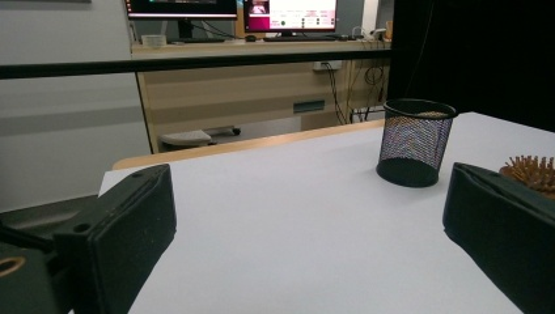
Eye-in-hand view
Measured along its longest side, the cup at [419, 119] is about 12.6 centimeters.
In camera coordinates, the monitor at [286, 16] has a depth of 176.9 centimeters.
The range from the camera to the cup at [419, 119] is 33.7 centimeters.
